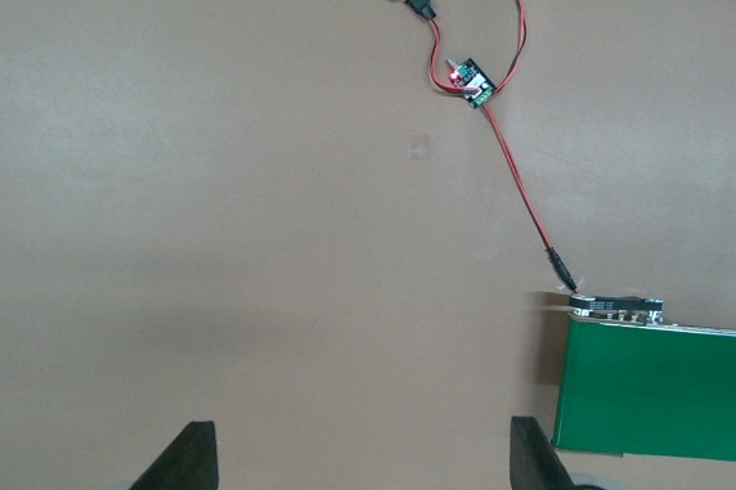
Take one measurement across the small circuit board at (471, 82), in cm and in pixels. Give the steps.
Real span ≈ 6.0 cm
Edges: (455, 61), (487, 101)
Span in the image = √((487 − 455)² + (101 − 61)²) = 51 px
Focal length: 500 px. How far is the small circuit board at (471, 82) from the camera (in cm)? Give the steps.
Distance from the camera = focal length × real span / span in the image = 500 × 6.0 / 51 = 58.8 cm
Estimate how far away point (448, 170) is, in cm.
59.7
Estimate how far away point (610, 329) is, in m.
0.554
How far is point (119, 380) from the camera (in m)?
0.600
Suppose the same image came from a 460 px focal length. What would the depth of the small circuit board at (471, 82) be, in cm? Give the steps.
Distance from the camera = focal length × real span / span in the image = 460 × 6.0 / 51 = 54.1 cm
